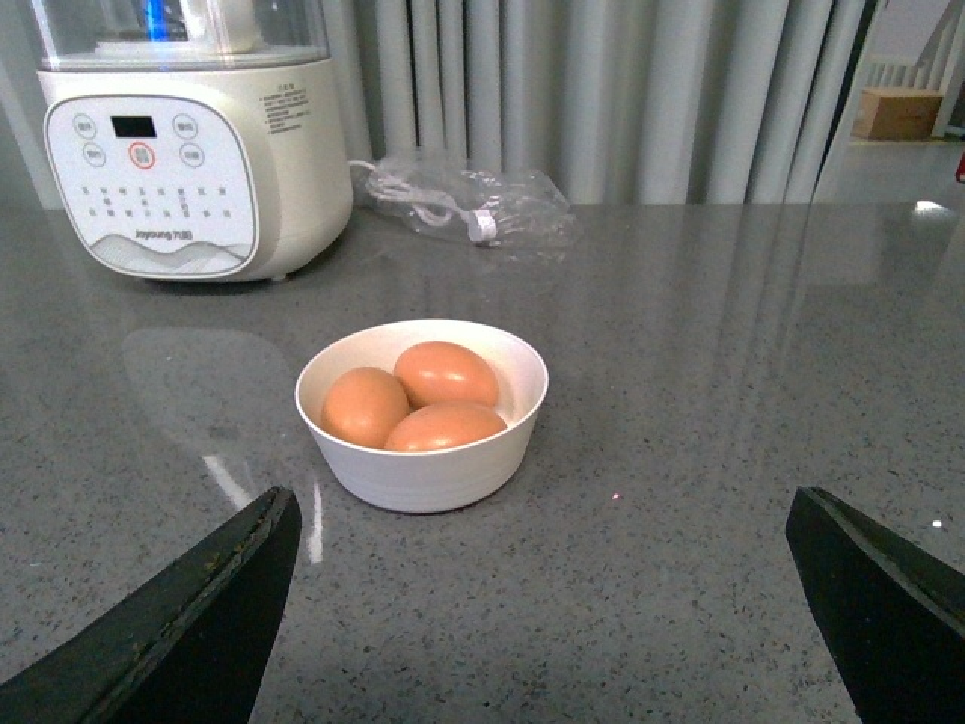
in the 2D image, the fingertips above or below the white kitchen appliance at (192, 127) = Below
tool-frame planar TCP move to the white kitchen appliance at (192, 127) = Left 20.7 centimeters; up 1.0 centimeters
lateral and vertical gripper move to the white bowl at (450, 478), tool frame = Left 2.2 centimeters; down 9.4 centimeters
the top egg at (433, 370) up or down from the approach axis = Down
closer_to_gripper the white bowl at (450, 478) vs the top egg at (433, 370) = The white bowl
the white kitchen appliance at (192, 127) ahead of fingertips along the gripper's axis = 35.5 centimeters
